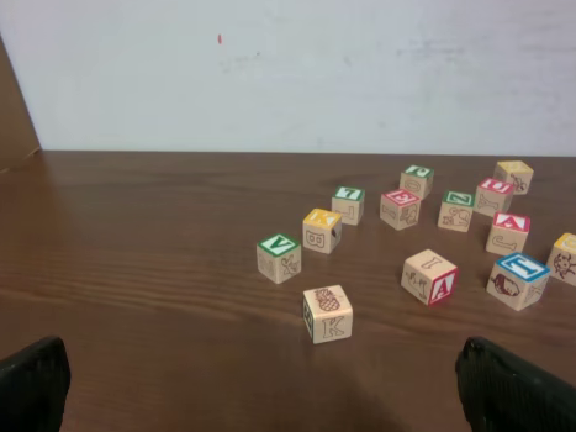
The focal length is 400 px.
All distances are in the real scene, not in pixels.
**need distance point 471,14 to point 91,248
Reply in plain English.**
My estimate is 53.2 cm.

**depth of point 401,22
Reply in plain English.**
52.4 cm.

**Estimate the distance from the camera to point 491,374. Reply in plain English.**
I'd say 8.2 cm.

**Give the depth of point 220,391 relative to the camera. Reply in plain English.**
I'd estimate 27.1 cm.

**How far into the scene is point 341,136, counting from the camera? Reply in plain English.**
It's roughly 61.1 cm from the lens.

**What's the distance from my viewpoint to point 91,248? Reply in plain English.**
The depth is 42.0 cm.

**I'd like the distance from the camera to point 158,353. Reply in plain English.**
That's 29.9 cm.

